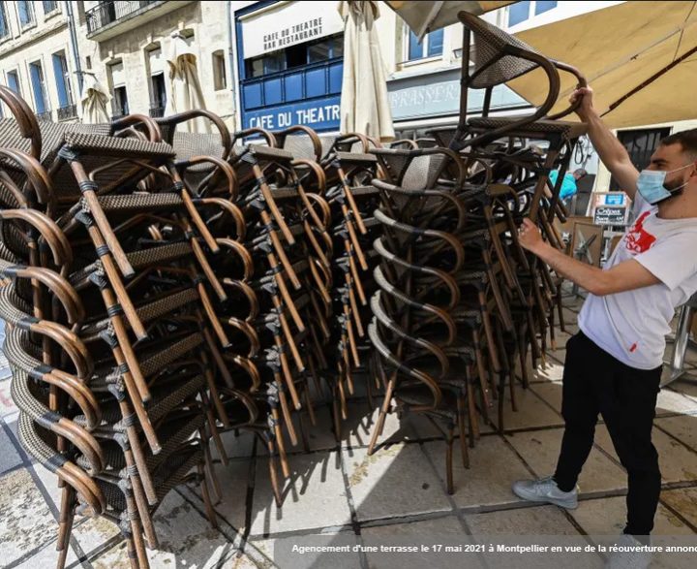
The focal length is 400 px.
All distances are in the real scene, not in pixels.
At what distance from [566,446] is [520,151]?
1.65 meters

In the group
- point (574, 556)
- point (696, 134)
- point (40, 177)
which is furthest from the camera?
point (574, 556)

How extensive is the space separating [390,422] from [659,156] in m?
2.12

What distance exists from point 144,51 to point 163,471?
15.6m

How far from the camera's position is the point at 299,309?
2.45m

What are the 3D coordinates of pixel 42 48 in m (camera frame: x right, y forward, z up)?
(-1.90, 2.51, 1.46)

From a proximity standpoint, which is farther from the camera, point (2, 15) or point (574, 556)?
point (2, 15)

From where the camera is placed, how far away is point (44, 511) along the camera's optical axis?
207 cm

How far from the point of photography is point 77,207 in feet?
4.45

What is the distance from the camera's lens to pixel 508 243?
8.91ft

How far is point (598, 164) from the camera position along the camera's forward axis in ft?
27.9

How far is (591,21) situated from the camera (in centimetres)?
184

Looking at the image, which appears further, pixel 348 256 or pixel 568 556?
pixel 348 256

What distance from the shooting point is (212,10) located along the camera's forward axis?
11.8 metres

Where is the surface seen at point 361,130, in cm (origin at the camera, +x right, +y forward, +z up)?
(14, 428, 163)

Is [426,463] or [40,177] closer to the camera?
[40,177]

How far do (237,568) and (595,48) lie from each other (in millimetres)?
3364

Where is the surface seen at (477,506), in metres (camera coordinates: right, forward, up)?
(0.67, 2.08, -1.14)

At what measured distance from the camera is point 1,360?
12.6 ft

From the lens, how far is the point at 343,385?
270 centimetres

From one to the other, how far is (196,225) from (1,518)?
181 cm

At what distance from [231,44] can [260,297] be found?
488 inches

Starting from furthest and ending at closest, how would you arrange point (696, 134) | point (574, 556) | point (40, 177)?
point (574, 556)
point (696, 134)
point (40, 177)
